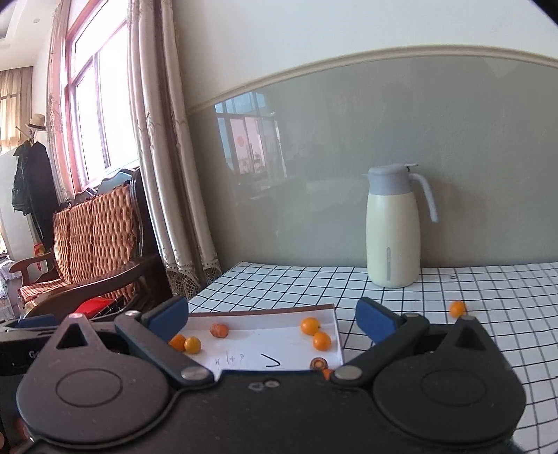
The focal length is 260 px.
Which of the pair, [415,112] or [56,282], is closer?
[415,112]

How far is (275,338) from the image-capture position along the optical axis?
0.459 m

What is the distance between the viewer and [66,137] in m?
1.391

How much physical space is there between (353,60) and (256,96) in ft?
0.964

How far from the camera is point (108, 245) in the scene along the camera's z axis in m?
0.981

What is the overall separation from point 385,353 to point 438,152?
0.612 metres

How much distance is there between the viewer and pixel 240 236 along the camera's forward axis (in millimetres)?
848

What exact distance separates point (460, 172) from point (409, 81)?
25.0 cm

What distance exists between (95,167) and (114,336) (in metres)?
1.837

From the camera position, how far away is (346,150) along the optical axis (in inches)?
23.99

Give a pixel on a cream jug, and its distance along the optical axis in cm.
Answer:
[394,227], 50.2 cm

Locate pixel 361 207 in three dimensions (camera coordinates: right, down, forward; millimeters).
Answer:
(224, -78, 639)

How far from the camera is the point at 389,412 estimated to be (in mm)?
41

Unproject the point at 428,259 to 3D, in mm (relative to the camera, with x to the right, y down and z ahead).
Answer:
(400, 55, 591)

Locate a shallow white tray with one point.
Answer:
(334, 335)

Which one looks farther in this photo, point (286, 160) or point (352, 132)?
point (286, 160)

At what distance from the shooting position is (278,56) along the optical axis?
1.973 feet

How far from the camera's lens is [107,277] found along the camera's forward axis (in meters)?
0.715
